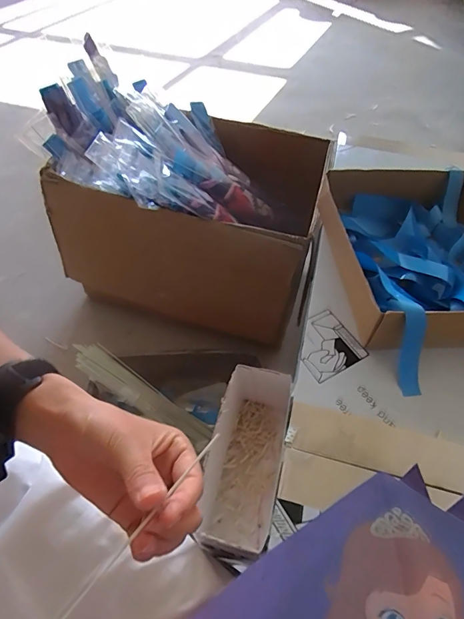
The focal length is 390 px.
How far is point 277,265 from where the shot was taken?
0.854 m

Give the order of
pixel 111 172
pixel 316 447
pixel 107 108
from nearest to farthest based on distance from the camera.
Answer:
1. pixel 316 447
2. pixel 111 172
3. pixel 107 108

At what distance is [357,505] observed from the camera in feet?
1.369

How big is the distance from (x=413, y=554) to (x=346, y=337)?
0.268 metres

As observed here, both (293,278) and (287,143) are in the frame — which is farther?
(287,143)

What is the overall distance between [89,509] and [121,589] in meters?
0.086

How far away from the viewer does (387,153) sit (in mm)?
895

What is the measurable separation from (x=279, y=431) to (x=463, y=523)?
24.5 centimetres

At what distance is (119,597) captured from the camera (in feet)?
1.259

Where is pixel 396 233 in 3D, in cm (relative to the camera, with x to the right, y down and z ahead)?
(28.2, -13.0, 66.9)

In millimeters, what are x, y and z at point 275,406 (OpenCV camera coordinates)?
(65, 147, 591)

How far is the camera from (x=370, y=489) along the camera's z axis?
0.428m

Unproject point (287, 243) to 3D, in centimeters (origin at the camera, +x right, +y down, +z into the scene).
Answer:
(11.2, -13.6, 79.8)

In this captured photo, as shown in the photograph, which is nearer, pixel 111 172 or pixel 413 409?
pixel 413 409

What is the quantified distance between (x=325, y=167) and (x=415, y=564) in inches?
33.02

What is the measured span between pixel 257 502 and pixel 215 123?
96.3 cm

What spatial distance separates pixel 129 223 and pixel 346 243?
502mm

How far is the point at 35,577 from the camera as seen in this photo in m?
0.350

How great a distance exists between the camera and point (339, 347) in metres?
0.551

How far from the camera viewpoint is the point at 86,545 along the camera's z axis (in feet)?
1.229

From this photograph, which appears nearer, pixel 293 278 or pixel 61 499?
pixel 61 499

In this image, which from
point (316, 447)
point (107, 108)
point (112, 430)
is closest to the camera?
point (112, 430)

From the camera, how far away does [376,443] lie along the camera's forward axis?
46.3 centimetres
